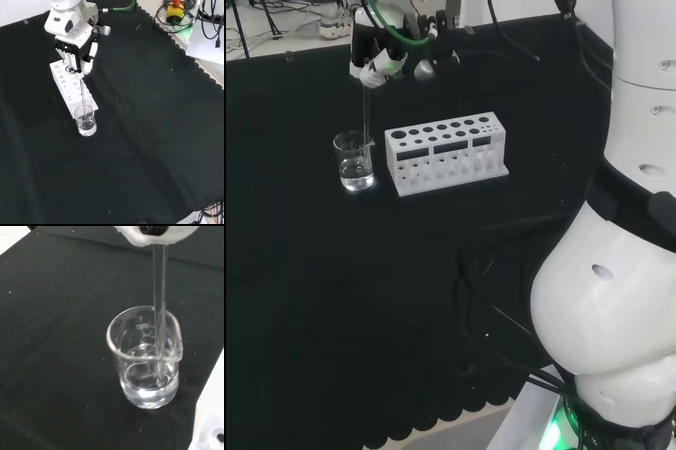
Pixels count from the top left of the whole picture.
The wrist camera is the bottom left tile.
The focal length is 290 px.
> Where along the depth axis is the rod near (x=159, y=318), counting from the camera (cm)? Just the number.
28.7
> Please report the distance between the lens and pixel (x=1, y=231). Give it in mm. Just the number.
2159
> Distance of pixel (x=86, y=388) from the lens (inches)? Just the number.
13.7
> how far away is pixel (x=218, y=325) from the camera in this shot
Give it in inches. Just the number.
14.8
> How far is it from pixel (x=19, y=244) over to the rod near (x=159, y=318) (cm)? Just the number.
42.6
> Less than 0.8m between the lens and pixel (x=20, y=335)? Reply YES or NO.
YES
